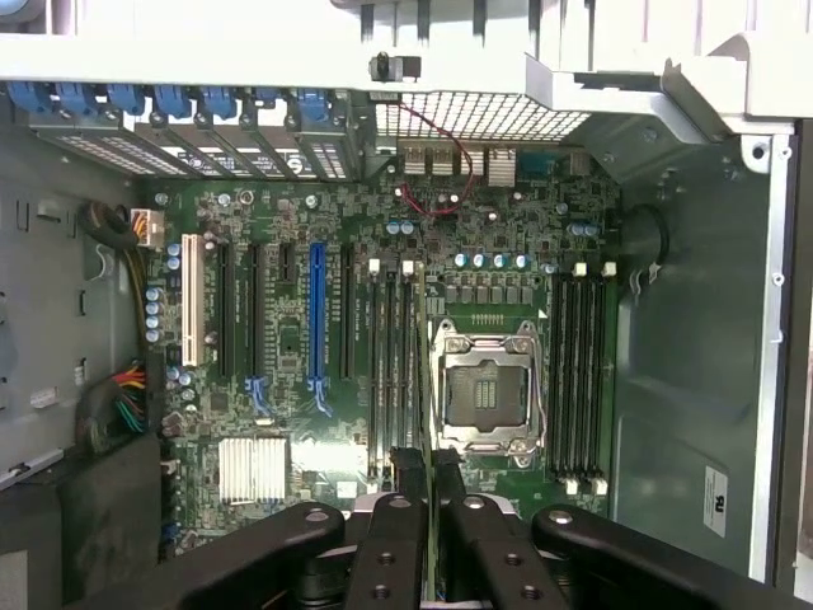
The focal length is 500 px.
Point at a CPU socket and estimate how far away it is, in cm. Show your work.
Pixel: (489, 413)
Endpoints: (487, 334), (487, 454)
Size in pixels = 454 - 334 = 120 px
True size ≈ 8.3 cm
Distance = focal length · true size / size in pixels = 500 · 8.3 / 120 = 34.6 cm
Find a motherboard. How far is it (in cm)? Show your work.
Pixel: (334, 324)
Endpoints: (162, 367), (614, 332)
Size in pixels = √((614 - 162)² + (367 - 332)²) = 453 px
True size ≈ 31.3 cm
Distance = focal length · true size / size in pixels = 500 · 31.3 / 453 = 34.5 cm
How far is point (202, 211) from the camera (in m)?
0.327
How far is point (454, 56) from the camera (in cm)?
18.9
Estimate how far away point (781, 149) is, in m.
0.197
